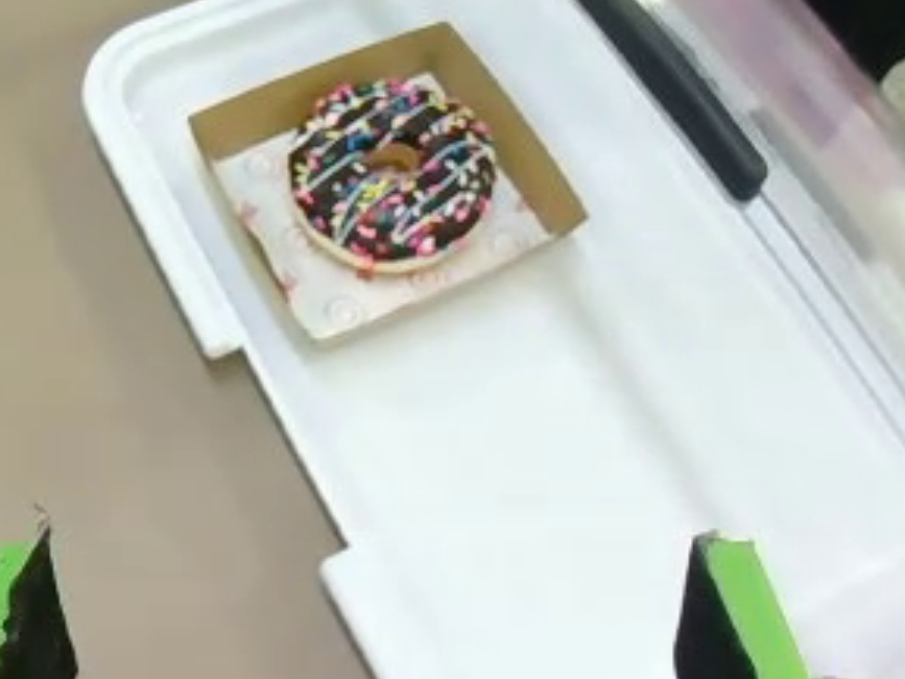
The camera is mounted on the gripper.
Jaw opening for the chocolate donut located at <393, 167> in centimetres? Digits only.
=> 9.1
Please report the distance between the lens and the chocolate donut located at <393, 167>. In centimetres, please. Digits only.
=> 50.2
